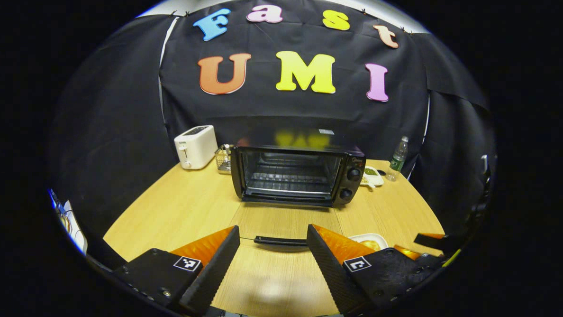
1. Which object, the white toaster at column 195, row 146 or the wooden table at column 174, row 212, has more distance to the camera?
The white toaster.
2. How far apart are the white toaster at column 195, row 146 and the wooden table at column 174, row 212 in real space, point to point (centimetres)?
Roughly 29.0 centimetres.
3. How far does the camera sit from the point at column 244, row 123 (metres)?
Roughly 0.775 metres.
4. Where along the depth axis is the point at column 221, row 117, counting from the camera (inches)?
Roughly 29.7 inches.
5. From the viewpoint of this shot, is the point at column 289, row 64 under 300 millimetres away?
No.
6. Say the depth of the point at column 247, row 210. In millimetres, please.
Roughly 368 millimetres.
